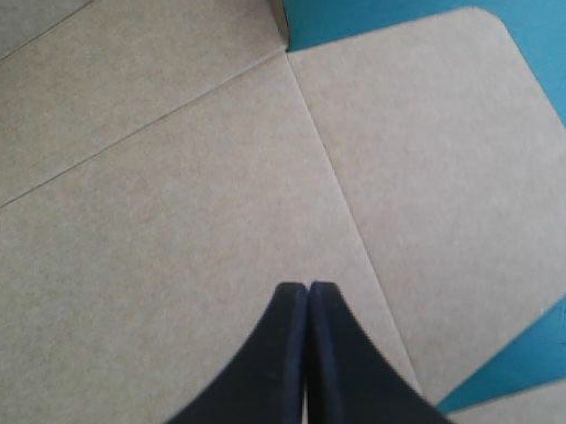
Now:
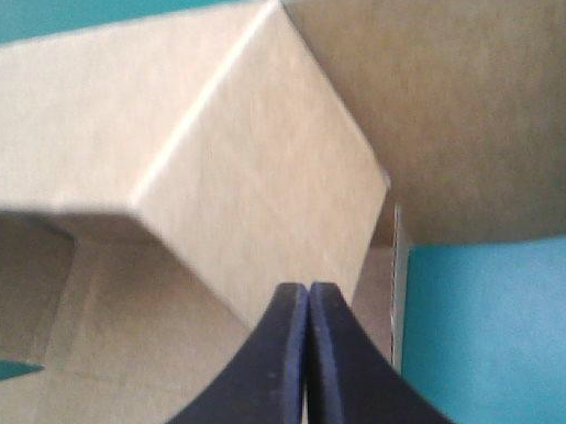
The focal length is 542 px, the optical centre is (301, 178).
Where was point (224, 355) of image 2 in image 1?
[114, 41]
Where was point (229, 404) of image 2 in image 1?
on the gripper
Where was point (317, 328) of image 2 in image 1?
on the gripper
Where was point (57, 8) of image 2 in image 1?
out of view
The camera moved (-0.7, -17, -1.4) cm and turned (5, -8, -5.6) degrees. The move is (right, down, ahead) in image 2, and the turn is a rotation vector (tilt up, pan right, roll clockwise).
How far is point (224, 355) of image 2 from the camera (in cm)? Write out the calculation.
Match in image 1: (114, 41)
Lens distortion: small
Corrected for the turn = (114, 41) rotated by (-5, 8, 5.6) degrees = (209, 81)
Disparity in y = 81 - 355 = -274 px
Pixels from centre = 81 - 178 = -97 px
Depth = (focal length × move down - pixels from centre × move ahead) / disparity = (542 × (-17) - (-97) × (-1.4)) / (-274) = (-9214 - 135.8) / (-274) = -9349.8 / (-274) = 34.1 cm
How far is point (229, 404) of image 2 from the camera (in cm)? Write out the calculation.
Match in image 1: it moves with the camera, so can't triangulate
Depth ≈ 7.3 cm
